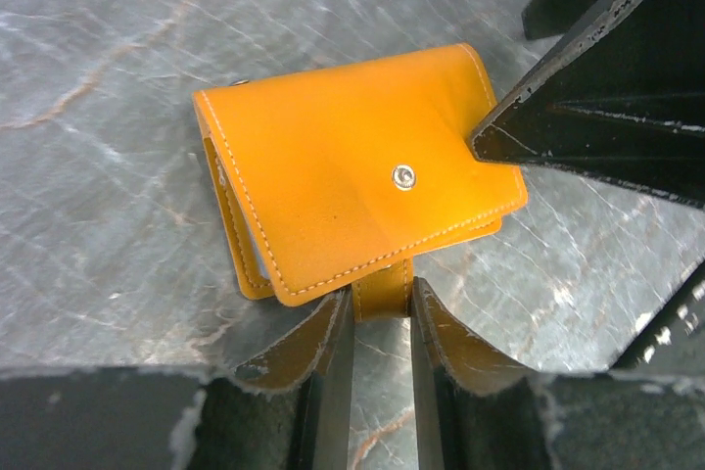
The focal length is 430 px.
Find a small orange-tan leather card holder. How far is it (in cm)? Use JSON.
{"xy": [354, 188], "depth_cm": 13.3}
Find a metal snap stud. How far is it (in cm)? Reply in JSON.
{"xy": [403, 171], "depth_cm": 14.1}
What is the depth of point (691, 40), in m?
0.094
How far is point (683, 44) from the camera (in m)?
0.095
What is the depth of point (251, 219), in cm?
12.1
